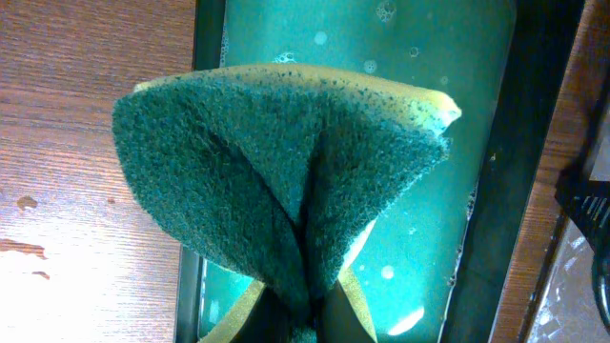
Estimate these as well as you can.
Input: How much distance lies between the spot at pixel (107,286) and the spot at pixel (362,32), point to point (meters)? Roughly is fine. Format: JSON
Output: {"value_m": 0.22}
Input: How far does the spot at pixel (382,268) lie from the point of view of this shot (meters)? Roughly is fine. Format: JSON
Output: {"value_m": 0.21}
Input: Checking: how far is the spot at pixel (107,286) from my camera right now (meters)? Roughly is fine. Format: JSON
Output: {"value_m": 0.20}
